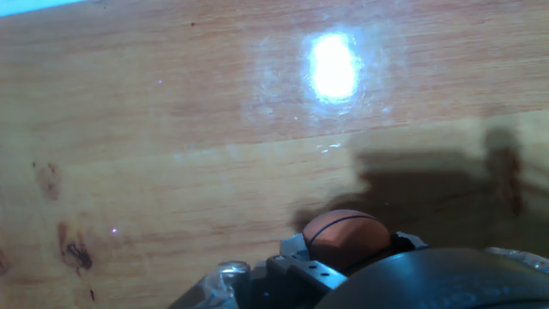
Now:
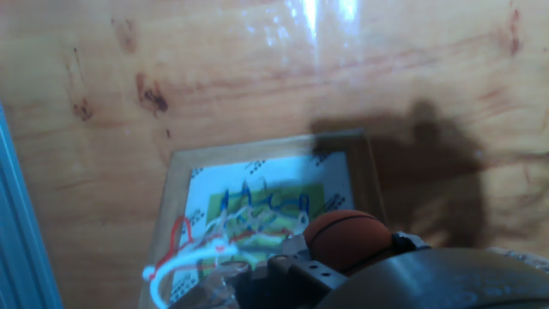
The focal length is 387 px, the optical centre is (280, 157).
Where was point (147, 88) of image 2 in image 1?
[69, 241]
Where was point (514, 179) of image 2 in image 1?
out of view
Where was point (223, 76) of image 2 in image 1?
[156, 230]
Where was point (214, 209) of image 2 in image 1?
out of view
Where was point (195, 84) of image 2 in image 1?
[123, 238]
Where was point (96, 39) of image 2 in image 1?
[16, 184]
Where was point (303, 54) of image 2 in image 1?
[249, 206]
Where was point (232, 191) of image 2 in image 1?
out of view
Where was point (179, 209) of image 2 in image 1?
out of view
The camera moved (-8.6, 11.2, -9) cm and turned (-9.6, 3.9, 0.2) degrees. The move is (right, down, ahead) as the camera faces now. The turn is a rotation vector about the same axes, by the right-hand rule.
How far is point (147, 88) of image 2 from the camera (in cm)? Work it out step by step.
In image 1: (69, 241)
Lens distortion: small
Without the rotation = (69, 241) rotated by (9.6, -3.9, -0.2) degrees = (39, 178)
Disparity in x = 39 - 147 = -108 px
Pixels from centre = 39 - 280 = -241 px
Depth = (focal length * move right - pixels from centre * move ahead) / disparity = (387 * (-8.6) - (-241) * (-9)) / (-108) = (-3328.2 - 2169) / (-108) = -5497.2 / (-108) = 50.9 cm
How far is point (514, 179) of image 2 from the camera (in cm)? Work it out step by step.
In image 1: out of view, so can't triangulate
Depth ~ 49.6 cm
